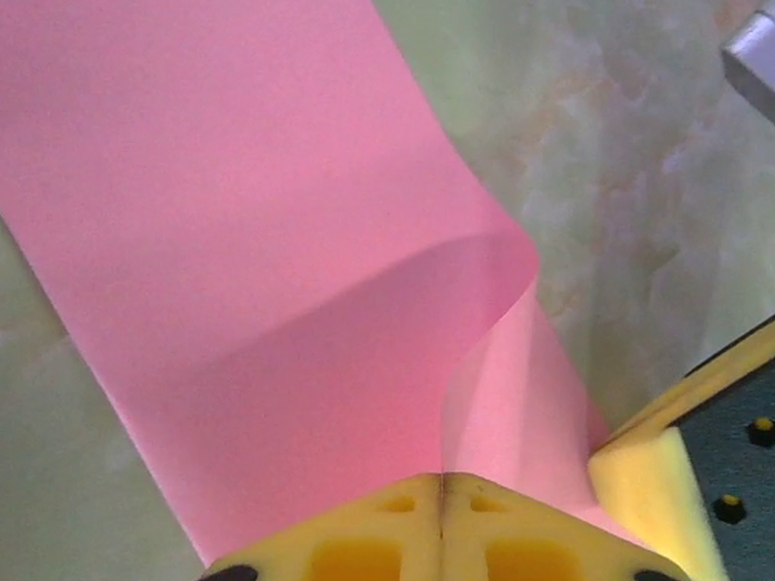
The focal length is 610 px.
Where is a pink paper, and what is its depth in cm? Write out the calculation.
Pixel: (262, 242)
Endpoints: (73, 336), (438, 122)
Span in the image = √((438 − 73)² + (336 − 122)²) = 423 px
Real span ≈ 9.8 cm
Distance = focal length × real span / span in the image = 610 × 9.8 / 423 = 14.1 cm
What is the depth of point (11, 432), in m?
0.100
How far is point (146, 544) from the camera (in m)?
0.105
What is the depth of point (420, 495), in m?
0.082
